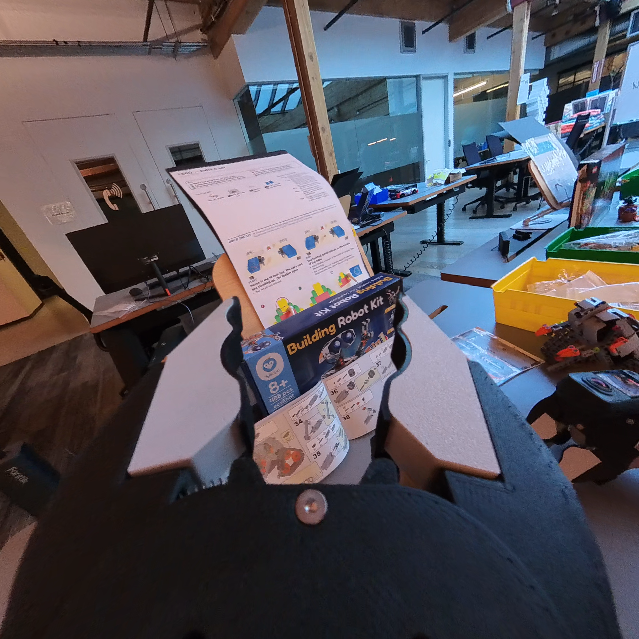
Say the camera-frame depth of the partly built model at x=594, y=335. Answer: 397 mm.
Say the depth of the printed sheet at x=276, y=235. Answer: 514 mm.
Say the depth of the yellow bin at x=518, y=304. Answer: 605 mm.
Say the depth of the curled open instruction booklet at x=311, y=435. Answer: 424 mm.
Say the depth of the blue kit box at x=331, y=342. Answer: 450 mm.
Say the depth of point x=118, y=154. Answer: 3415 mm.
